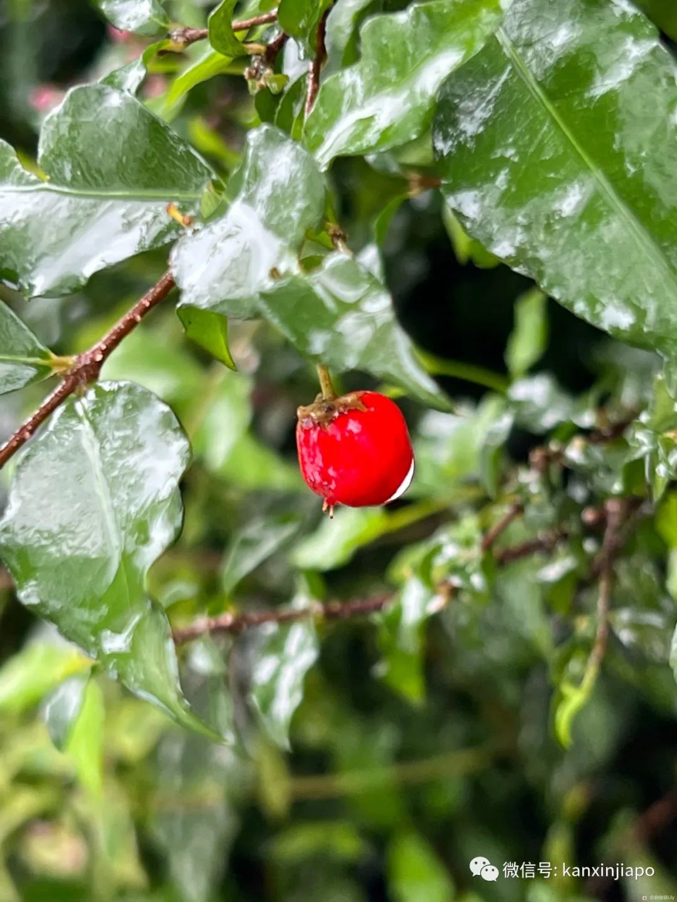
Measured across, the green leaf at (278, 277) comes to 0.5 in.
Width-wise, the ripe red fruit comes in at 0.5 in.
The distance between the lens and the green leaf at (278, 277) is 4.4 in.
